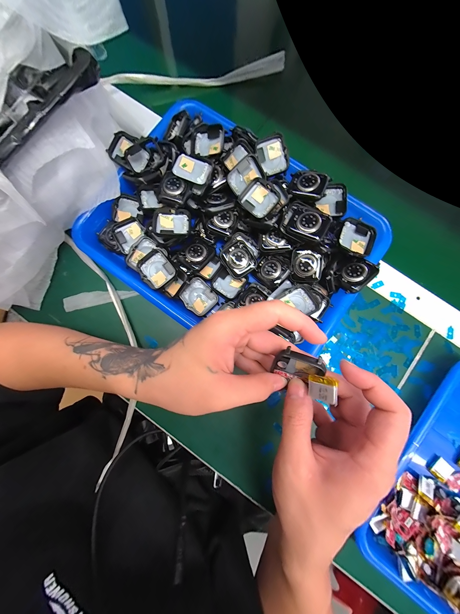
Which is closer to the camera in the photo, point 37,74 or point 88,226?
point 37,74

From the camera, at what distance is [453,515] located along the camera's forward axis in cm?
20.9

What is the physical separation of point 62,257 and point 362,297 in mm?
401

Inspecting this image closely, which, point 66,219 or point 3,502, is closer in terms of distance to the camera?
point 3,502

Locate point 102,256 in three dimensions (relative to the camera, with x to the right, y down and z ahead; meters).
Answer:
(-0.168, -0.066, 0.258)

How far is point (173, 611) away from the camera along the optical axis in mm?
171

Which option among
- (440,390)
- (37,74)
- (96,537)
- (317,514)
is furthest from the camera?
(440,390)

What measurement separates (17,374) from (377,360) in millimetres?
395

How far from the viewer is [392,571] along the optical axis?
0.652ft

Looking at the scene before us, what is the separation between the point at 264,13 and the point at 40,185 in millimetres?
2224

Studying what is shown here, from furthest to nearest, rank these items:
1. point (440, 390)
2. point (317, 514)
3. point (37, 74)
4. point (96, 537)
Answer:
point (440, 390) → point (96, 537) → point (37, 74) → point (317, 514)

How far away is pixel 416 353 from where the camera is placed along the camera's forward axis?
0.816 ft

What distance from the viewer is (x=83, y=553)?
185 millimetres

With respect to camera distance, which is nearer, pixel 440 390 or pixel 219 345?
pixel 219 345

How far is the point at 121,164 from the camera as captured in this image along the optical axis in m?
0.24

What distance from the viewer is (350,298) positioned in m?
0.23

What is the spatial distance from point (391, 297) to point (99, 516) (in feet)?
1.42

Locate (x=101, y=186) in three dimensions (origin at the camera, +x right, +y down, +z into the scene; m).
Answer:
(-0.167, -0.157, 0.254)

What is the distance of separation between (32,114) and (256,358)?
0.28 meters

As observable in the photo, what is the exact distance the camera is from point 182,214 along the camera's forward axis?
0.24 metres

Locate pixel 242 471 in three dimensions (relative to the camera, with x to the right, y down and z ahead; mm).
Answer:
(16, 202, 240)

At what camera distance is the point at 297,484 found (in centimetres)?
13.2

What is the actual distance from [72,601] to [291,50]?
268.3cm
